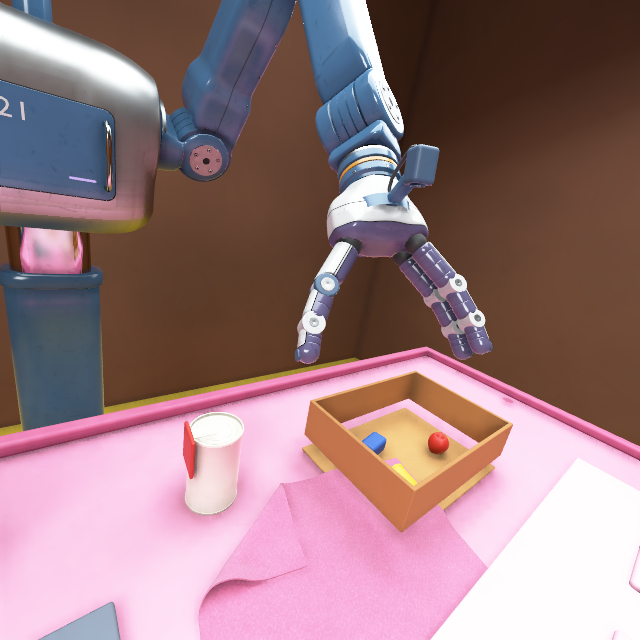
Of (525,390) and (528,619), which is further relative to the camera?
(525,390)

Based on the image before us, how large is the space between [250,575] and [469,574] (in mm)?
218

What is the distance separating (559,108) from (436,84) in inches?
30.80

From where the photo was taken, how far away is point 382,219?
27.2 cm

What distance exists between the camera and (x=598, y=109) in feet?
4.805

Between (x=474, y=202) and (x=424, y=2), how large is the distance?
1273mm

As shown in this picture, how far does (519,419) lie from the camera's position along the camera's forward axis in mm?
648

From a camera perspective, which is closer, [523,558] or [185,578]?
[185,578]

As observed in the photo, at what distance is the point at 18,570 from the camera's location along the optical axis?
268mm

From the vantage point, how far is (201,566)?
294 millimetres

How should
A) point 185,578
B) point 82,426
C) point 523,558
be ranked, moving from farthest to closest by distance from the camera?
point 82,426 → point 523,558 → point 185,578

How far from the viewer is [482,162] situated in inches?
73.36

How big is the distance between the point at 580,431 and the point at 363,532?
1.804 ft

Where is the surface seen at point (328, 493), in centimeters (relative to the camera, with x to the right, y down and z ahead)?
(1.0, 20.9, 39.3)

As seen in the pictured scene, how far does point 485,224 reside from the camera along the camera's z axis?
187.4 centimetres

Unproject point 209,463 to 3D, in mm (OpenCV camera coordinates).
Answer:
(-109, 142, 321)

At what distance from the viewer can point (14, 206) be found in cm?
43.5

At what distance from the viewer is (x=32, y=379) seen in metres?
0.694

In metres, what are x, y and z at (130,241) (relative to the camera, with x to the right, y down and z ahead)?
(-0.847, -0.351, 1.455)

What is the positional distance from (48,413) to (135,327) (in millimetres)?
923

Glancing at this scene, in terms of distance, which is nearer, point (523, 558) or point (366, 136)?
point (366, 136)

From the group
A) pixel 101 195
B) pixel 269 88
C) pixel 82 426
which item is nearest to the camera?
pixel 82 426

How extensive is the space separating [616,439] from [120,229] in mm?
954
